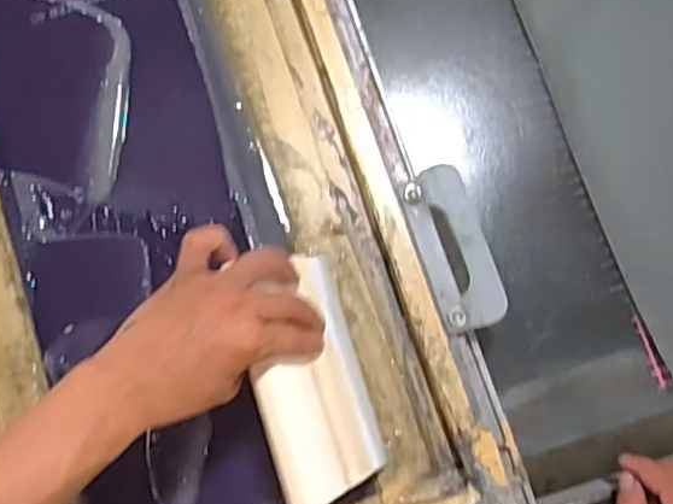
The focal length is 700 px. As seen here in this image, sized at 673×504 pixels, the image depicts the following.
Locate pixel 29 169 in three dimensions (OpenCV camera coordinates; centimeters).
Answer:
(-25.7, -6.9, 57.5)

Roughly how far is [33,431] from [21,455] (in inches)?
0.55

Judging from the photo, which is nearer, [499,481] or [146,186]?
[499,481]

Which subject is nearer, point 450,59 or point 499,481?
point 499,481

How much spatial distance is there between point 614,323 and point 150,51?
1.424ft

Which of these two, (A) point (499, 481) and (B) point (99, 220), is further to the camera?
(B) point (99, 220)

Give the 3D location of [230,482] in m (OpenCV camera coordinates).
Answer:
(-0.083, 0.180, 0.544)

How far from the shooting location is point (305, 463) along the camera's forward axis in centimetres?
44.0

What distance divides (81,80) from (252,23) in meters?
0.15

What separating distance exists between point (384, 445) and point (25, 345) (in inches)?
11.71

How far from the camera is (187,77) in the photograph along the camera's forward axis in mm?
575

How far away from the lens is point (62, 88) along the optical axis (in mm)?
580

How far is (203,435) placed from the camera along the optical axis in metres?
0.54

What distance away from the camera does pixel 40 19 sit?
58.4 cm

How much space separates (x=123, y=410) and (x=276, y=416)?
9.9 cm

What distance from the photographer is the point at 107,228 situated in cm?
56.7

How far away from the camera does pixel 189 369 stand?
0.40 meters

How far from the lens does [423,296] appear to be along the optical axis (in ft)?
1.71

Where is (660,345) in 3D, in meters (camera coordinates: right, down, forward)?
(0.244, 0.070, 0.534)

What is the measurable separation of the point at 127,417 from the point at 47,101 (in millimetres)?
321

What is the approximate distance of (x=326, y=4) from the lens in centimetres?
55.3
